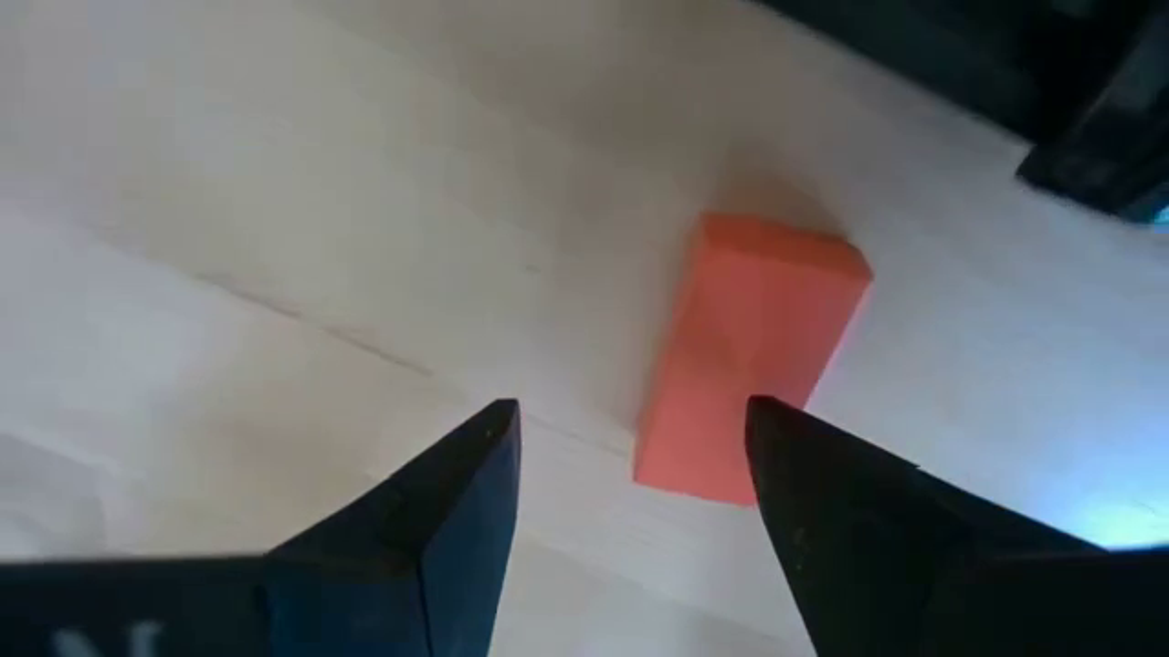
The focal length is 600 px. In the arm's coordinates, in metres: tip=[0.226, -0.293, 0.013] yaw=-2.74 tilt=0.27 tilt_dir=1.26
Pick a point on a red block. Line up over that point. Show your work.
Red block: at (747, 356)
Going straight down, the gripper lands at: (644, 379)
Gap right in the image ≈ 0.018 m
Gap up in the image ≈ 0.013 m
Image right, in the arm's axes = (cos(yaw), sin(yaw)) = (cos(-2.74), sin(-2.74)) = (-0.920, -0.391)
Image up, in the arm's axes = (-sin(yaw), cos(yaw)) = (0.391, -0.920)
Move = gap right * image right + gap up * image up = 0.018 * (-0.920, -0.391) + 0.013 * (0.391, -0.920) = (-0.011, -0.019) m
Target = tip + move = (0.226, -0.293) + (-0.011, -0.019) = (0.215, -0.312) m
Length of the move = sqrt((-0.011)^2 + (-0.019)^2) = 0.022 m
Lined up before the move (within 0.02 m)? 0.022 >= 0.02, so no
